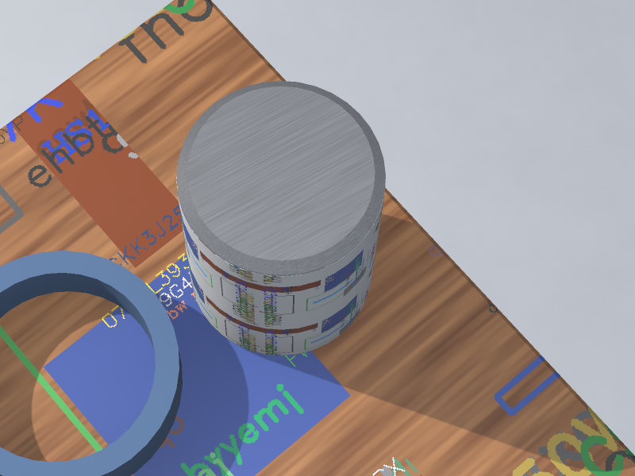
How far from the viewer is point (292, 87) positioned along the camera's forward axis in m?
0.63

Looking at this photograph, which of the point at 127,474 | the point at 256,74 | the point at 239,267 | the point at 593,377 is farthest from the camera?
the point at 593,377

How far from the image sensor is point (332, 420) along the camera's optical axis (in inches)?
27.58

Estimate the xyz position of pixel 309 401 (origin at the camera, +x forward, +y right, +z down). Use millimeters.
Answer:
(703, -3, 66)

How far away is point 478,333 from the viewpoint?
28.11 inches

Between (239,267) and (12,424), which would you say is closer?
(239,267)

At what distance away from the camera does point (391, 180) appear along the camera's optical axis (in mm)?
1704

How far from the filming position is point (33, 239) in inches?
28.50

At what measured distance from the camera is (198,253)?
63.3 cm

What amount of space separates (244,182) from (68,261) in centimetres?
11.2

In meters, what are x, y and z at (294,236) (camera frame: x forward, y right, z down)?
(0.610, -0.008, -0.001)

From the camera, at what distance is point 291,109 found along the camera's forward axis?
62.6 cm

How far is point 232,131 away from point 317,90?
34 mm

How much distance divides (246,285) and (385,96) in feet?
3.68

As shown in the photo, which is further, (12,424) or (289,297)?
(12,424)

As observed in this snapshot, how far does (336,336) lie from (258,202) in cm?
11.0

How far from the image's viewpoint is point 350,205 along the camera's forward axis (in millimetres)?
614
